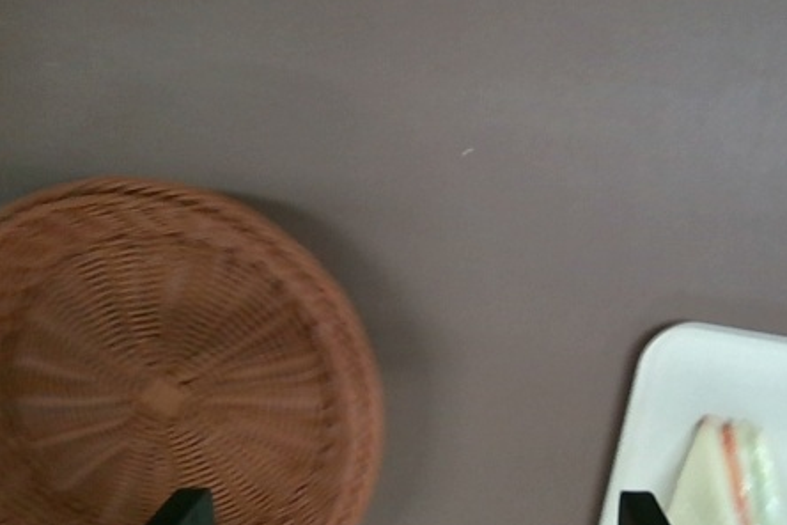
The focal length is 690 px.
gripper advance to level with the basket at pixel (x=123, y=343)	286 mm
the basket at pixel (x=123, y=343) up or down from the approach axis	Down
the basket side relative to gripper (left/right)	Left
